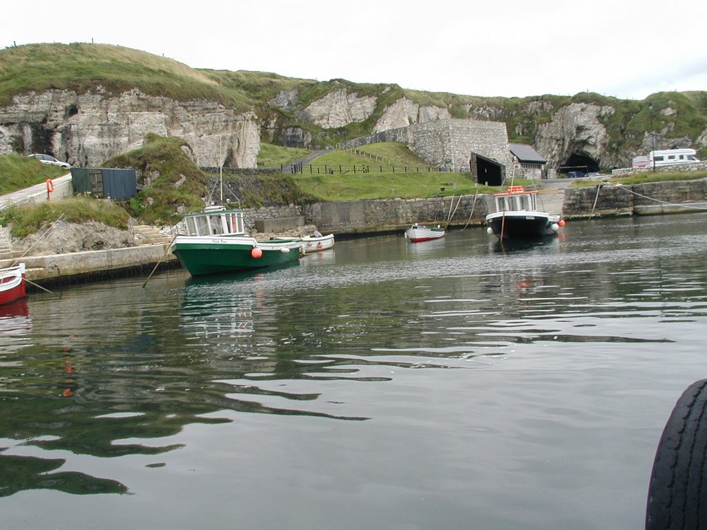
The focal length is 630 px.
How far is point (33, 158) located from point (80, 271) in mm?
15961

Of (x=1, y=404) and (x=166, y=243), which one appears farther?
(x=166, y=243)

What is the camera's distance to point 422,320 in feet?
37.7

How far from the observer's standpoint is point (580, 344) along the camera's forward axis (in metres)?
8.62

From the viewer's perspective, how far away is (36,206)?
28438mm

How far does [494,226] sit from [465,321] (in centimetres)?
2509

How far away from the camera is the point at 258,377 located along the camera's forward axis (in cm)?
791

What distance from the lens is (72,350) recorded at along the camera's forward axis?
10852mm

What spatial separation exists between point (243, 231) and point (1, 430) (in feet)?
78.6

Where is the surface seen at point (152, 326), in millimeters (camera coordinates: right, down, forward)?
(-4215, 1299, 13227)

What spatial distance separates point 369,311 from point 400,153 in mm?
58698

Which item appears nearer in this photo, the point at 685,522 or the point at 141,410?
the point at 685,522

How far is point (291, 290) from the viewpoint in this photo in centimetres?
1886

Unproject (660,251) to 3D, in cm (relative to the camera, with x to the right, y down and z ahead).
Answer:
(1048, -46, 2150)

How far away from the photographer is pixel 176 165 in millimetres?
39438

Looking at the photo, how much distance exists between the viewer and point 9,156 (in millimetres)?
36688

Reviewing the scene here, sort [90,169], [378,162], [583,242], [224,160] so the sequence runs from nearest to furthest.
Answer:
[583,242] → [90,169] → [224,160] → [378,162]

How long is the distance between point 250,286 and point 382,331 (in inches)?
466

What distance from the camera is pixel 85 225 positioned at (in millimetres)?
29188

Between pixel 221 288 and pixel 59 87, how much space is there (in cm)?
3076

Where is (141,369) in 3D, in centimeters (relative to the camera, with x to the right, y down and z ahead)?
(-297, 147, 883)

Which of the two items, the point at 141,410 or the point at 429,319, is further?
the point at 429,319

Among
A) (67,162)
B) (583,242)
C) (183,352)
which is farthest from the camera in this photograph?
(67,162)
